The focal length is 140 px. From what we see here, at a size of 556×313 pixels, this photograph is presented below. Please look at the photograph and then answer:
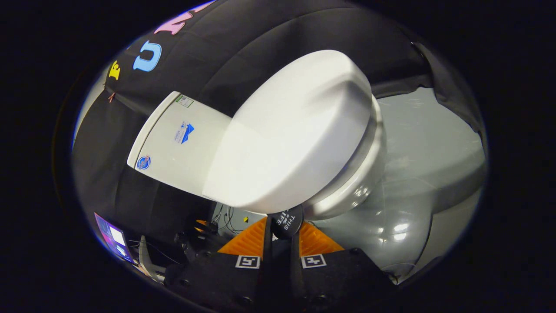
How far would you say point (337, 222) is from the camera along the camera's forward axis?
0.35 metres

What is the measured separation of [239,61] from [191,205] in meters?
1.30

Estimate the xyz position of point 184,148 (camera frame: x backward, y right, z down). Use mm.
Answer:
(-391, -322, -51)

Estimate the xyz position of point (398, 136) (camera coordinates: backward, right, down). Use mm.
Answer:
(-307, 342, -86)

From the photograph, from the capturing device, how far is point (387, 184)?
11.60 inches

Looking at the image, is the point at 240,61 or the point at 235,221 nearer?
the point at 240,61

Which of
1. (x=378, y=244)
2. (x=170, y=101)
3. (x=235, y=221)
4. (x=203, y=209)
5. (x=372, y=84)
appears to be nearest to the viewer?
(x=378, y=244)

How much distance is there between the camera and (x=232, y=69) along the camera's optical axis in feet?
1.62

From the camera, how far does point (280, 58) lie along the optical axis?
0.42 m

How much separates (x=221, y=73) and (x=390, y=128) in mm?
755

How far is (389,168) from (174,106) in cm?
73.5

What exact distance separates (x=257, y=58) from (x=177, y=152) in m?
0.53

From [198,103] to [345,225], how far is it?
697 millimetres

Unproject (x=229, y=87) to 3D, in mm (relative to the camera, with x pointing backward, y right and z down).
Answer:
(-603, -273, -441)

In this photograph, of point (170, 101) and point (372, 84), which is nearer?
point (170, 101)

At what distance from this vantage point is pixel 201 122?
17.55 inches

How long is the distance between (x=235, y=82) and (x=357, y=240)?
86.3cm

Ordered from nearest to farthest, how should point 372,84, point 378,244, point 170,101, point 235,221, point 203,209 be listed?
point 378,244, point 170,101, point 372,84, point 235,221, point 203,209

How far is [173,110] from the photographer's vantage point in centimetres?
37.0

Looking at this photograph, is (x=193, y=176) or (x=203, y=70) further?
(x=203, y=70)

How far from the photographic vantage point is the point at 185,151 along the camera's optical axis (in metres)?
0.39

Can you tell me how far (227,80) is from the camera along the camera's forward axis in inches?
21.89

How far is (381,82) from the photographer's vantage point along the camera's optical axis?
1.330 ft
